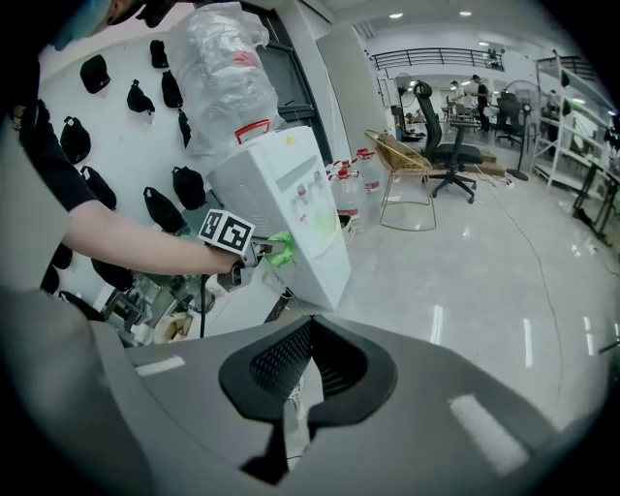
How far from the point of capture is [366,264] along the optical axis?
0.94 m

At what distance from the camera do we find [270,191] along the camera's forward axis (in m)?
0.33

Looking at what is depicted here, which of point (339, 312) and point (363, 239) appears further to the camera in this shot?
point (363, 239)

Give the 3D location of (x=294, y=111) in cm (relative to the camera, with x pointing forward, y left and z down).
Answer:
(113.1, 17.5, -129.6)

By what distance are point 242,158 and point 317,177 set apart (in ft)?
0.84

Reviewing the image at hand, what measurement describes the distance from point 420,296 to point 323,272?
57.7 centimetres

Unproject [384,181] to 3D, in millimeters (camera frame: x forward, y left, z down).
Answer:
(1319, -715, -632)

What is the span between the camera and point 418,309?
2.066ft

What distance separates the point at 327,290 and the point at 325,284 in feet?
0.17

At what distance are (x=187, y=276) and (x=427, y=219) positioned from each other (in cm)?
164.6

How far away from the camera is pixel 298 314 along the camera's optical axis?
0.85m

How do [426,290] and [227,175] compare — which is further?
[426,290]

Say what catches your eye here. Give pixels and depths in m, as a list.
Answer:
- dispenser [300, 209]: 0.476 m
- cloth [281, 259]: 0.373 m

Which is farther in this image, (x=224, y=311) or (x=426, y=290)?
(x=426, y=290)

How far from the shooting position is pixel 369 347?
0.209 feet

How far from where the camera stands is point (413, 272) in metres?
0.78

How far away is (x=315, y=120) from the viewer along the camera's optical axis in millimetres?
1428

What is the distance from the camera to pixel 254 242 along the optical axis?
291 mm
